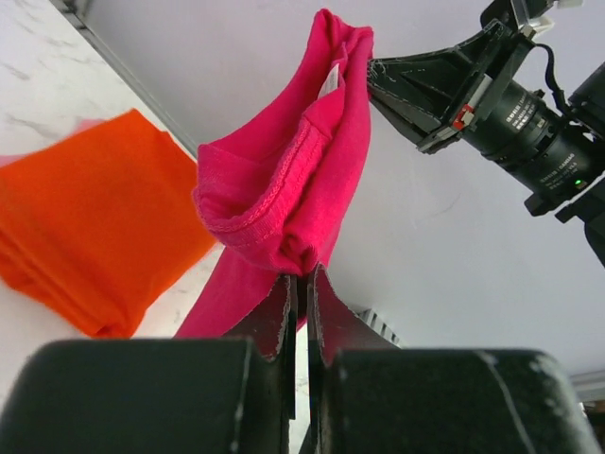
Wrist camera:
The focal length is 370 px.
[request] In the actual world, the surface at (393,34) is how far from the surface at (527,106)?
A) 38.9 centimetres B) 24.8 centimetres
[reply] B) 24.8 centimetres
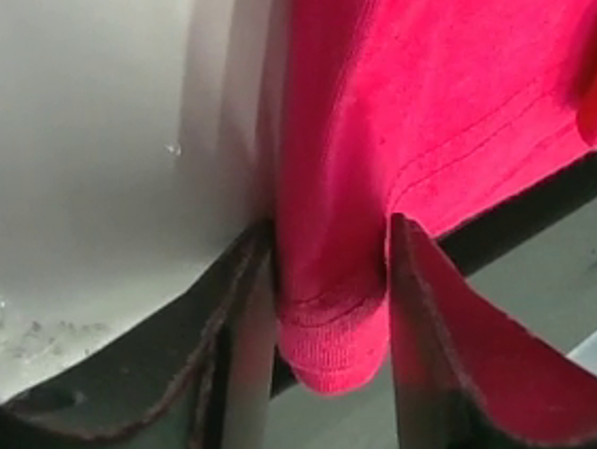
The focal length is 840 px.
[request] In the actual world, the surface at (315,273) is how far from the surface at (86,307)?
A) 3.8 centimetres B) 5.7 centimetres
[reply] A) 3.8 centimetres
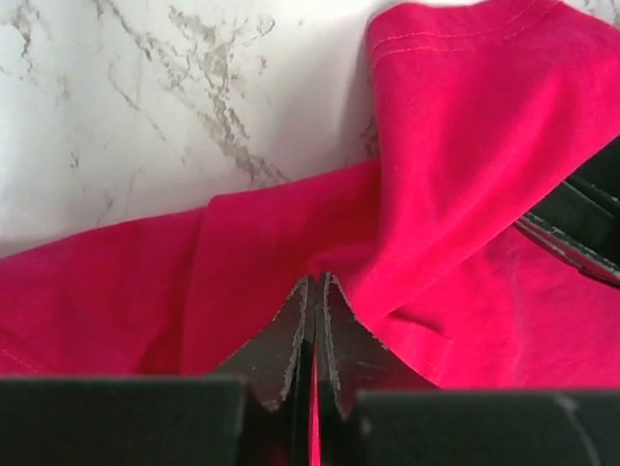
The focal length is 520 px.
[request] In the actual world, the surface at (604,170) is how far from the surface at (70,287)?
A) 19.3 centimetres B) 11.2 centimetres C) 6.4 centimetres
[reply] A) 19.3 centimetres
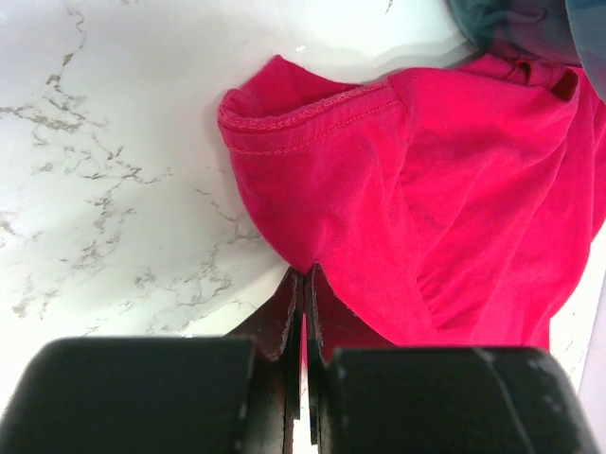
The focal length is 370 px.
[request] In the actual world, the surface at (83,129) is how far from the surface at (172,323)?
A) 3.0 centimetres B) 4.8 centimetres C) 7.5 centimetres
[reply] C) 7.5 centimetres
